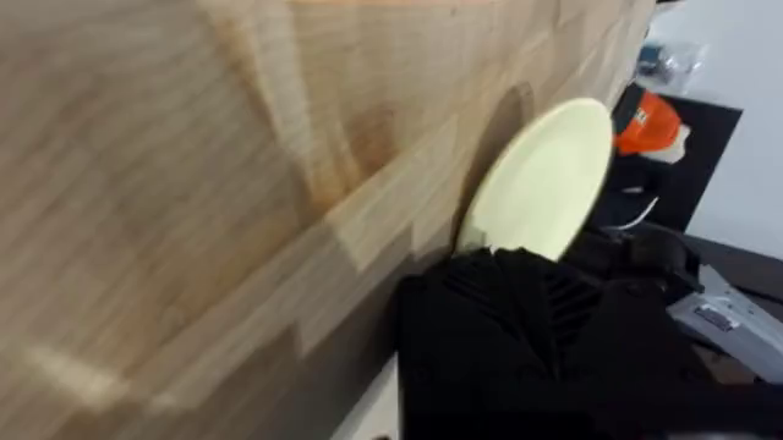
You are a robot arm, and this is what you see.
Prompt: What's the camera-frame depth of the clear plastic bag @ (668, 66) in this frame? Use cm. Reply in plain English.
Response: Roughly 204.7 centimetres from the viewpoint.

